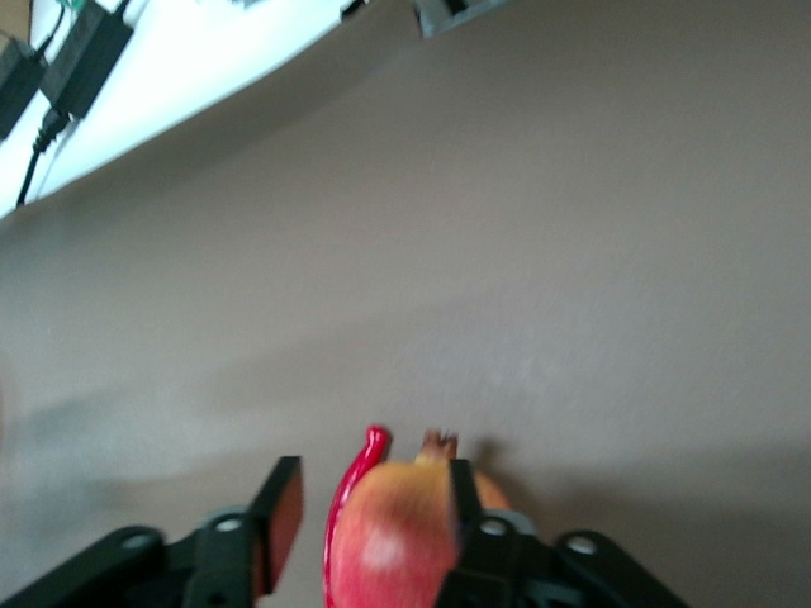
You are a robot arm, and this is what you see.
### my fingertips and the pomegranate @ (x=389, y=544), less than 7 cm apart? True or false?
True.

